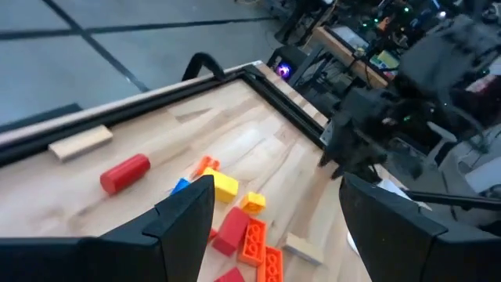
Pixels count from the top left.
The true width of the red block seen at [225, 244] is 3.5 cm.
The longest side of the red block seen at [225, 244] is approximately 6.4 cm.
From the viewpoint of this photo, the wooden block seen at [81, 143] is 34.4 cm away.
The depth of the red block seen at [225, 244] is 34.9 cm.
